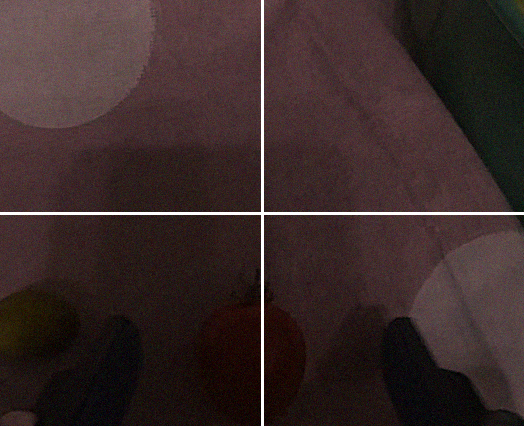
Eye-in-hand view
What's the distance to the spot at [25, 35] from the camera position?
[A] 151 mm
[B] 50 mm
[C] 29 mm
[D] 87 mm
[A] 151 mm
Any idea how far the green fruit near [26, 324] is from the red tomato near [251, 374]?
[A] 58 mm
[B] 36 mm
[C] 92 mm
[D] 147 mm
[A] 58 mm
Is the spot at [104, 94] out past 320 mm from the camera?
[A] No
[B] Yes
[A] No
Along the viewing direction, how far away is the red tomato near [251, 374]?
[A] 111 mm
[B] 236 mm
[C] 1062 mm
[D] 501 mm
[A] 111 mm
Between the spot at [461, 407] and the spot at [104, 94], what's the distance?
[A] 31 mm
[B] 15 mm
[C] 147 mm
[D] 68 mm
[C] 147 mm
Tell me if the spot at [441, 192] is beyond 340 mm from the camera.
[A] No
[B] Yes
[A] No
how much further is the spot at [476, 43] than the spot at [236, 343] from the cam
26 mm
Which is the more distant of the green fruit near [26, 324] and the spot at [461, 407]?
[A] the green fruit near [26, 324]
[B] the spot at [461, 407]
[A] the green fruit near [26, 324]
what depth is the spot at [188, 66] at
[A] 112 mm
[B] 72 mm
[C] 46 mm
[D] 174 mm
[D] 174 mm
